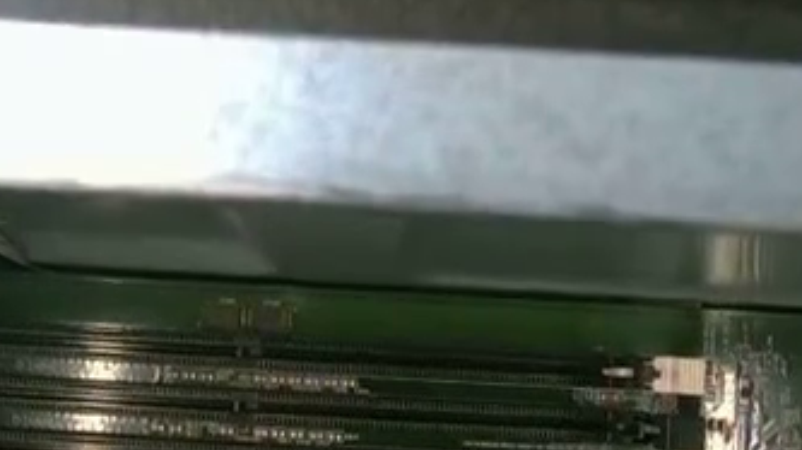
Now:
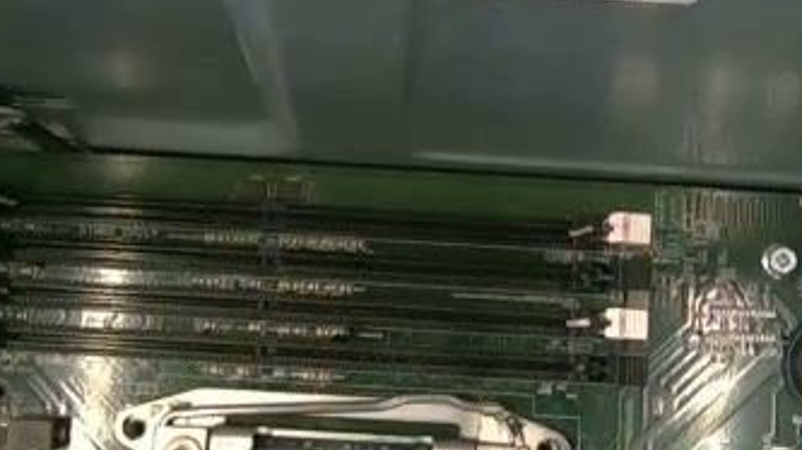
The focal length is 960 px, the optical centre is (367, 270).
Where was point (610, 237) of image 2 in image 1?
[655, 383]
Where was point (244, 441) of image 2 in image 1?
out of view
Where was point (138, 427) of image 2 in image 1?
out of view
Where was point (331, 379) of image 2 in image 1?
out of view
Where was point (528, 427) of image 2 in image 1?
out of view
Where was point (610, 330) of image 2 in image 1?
out of view
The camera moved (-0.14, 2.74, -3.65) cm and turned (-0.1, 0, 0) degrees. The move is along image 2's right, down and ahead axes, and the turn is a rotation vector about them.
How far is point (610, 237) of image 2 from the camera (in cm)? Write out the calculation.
Same point in image 1: (655, 383)
Lens distortion: small
Without the rotation = (655, 383) rotated by (0.1, 0, 0) degrees = (655, 381)
Disparity in y = 381 - 237 = 144 px
Pixels from centre = 381 - 270 = 111 px
Depth = (focal length * move down - pixels from centre * move ahead) / disparity = (960 * 2.74 - 111 * (-3.65)) / 144 = (2630.4 - (-405.15)) / 144 = 3035.55 / 144 = 21.1 cm
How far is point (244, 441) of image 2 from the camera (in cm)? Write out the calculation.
Same point in image 1: out of view, so can't triangulate
Depth: about 21.0 cm
